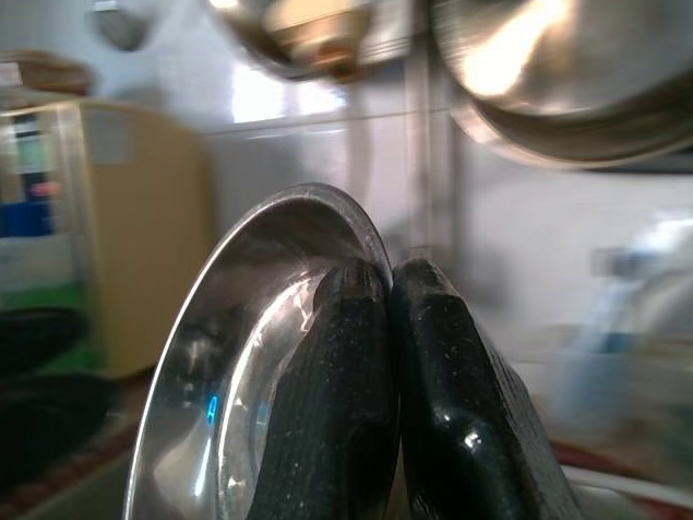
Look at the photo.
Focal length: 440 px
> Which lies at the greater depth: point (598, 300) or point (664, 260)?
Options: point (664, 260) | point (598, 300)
point (598, 300)
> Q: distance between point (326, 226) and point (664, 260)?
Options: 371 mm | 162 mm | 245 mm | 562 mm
245 mm
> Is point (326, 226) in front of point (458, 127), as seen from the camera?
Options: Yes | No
Yes
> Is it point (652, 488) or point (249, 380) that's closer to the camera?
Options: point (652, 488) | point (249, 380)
point (249, 380)
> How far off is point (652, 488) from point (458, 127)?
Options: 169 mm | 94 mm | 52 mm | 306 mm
306 mm
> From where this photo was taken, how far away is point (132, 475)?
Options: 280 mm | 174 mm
174 mm
